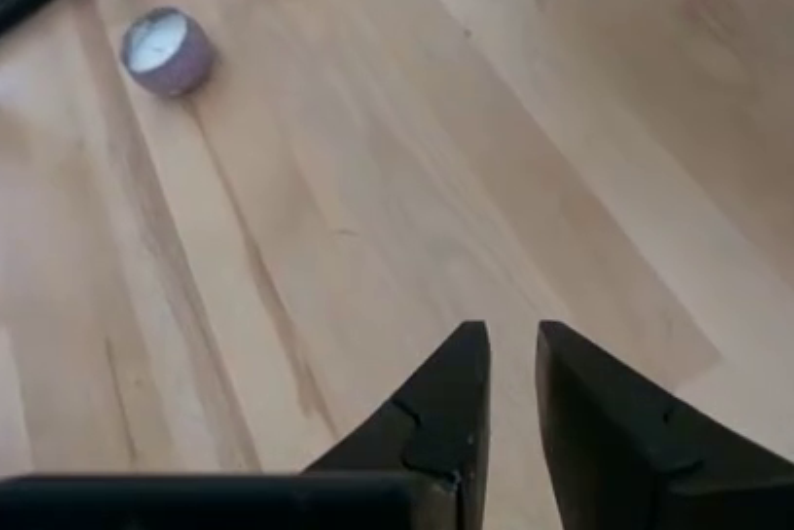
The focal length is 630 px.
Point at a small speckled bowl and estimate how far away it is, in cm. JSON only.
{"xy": [181, 71], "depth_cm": 44.9}
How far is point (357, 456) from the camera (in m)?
0.061
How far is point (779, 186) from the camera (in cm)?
31.9
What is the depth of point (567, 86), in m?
0.378
